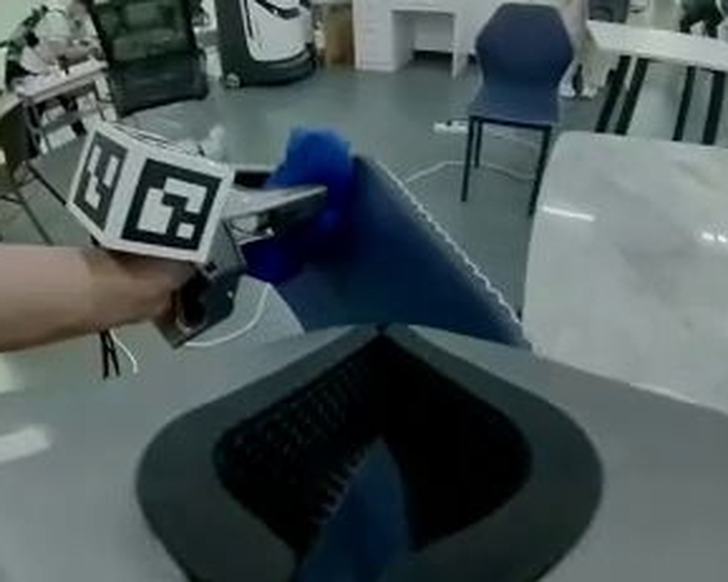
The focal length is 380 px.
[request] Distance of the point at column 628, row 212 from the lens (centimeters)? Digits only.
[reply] 37.1
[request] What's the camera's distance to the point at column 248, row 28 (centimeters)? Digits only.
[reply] 246.7
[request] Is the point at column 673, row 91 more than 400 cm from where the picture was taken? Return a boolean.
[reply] false
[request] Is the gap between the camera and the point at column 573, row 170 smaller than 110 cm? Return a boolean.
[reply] true
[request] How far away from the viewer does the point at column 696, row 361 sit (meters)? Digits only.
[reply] 0.246
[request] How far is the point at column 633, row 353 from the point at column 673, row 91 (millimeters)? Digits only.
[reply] 3598
